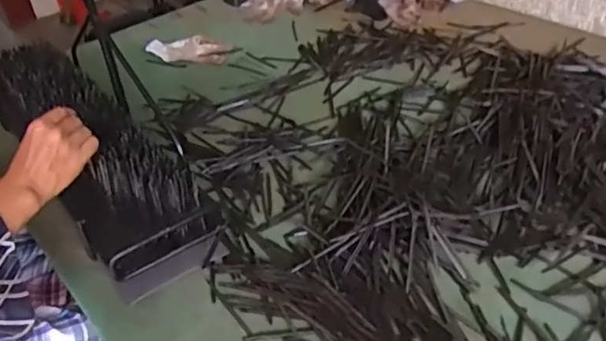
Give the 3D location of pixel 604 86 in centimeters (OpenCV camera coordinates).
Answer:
(49.4, -13.8, 97.9)

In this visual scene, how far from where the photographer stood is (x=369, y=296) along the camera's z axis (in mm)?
669

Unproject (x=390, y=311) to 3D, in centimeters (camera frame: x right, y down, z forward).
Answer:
(9.9, 16.0, 65.4)

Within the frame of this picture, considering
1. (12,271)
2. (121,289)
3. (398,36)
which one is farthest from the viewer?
(398,36)

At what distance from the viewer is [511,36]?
1157mm

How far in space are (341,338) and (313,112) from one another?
1.606 feet

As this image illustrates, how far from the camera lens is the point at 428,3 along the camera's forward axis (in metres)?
1.29

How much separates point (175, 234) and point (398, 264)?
11.06 inches

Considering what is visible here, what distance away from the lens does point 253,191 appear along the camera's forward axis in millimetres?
849

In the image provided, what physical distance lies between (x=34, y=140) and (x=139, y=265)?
7.52 inches

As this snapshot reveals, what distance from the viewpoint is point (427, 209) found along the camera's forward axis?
0.72 metres

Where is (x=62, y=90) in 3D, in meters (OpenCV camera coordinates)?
(-0.401, -0.133, 0.942)

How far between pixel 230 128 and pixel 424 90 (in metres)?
0.35

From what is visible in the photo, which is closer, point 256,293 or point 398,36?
point 256,293

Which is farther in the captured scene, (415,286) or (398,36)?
(398,36)

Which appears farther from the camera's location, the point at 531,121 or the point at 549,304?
the point at 531,121

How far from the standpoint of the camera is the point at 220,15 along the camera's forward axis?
4.495 feet

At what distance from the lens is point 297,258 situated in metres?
0.74

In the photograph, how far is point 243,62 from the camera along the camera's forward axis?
3.864 ft

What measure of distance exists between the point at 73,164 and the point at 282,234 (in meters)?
0.28

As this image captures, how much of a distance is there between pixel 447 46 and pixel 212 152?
523mm

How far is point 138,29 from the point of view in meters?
1.32

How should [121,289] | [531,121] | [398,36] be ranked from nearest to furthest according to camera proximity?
[121,289] → [531,121] → [398,36]
